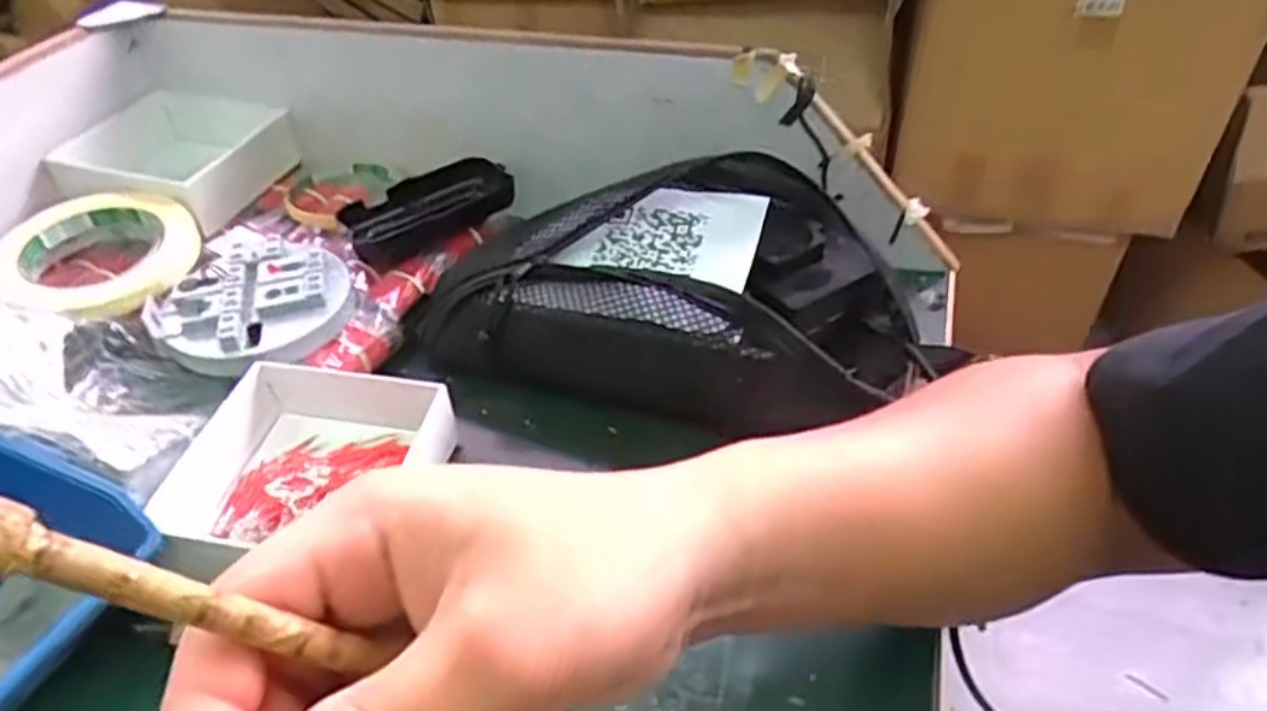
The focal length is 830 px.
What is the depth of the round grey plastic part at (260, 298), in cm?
48.2
